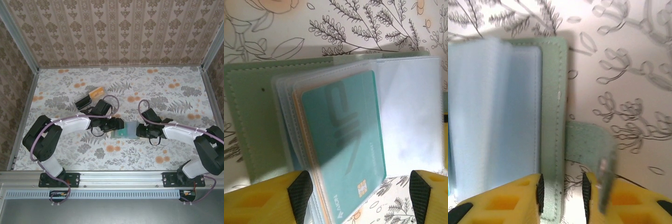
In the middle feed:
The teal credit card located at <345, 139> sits 24 mm from the gripper's fingertips.
